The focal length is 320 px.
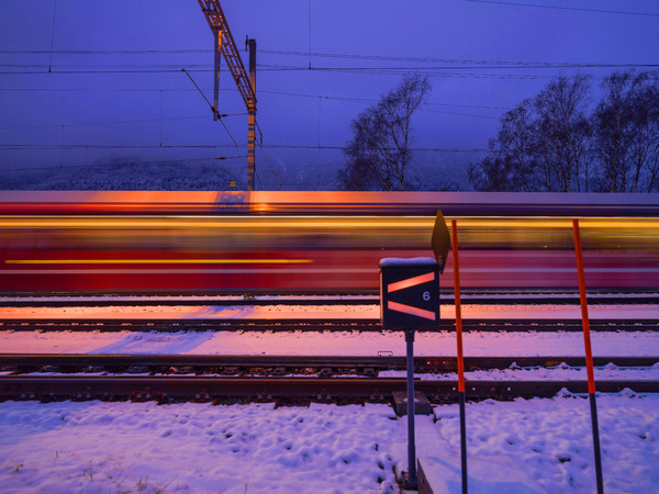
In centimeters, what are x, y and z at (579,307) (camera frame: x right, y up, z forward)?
(645, -157, 831)

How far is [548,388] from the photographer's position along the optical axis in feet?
12.2

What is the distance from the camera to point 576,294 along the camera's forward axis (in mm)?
10391

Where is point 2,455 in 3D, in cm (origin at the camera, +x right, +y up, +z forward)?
(-266, -169, 262)

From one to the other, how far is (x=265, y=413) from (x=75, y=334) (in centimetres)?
522

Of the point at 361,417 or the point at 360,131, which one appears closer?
the point at 361,417

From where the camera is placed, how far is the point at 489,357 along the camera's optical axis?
4516mm

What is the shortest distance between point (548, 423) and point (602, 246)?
7.34 meters

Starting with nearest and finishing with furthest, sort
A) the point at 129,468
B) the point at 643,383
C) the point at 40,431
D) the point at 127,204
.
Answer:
1. the point at 129,468
2. the point at 40,431
3. the point at 643,383
4. the point at 127,204

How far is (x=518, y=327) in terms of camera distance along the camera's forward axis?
638cm

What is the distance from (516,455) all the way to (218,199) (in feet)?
25.3

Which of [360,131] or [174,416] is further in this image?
[360,131]

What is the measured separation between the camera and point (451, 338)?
5875mm

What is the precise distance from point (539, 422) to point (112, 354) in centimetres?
573

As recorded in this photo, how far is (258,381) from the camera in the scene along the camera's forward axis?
12.5ft

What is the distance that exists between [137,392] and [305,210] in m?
5.37

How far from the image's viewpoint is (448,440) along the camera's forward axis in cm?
285

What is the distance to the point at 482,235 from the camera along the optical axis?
8.24 meters

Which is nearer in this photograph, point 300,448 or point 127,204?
point 300,448

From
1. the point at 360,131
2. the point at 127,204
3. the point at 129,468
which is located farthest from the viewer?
the point at 360,131

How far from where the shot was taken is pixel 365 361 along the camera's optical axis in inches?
175

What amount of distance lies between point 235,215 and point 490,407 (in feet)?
22.3

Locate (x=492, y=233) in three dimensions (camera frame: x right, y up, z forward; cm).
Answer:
(418, 35, 824)
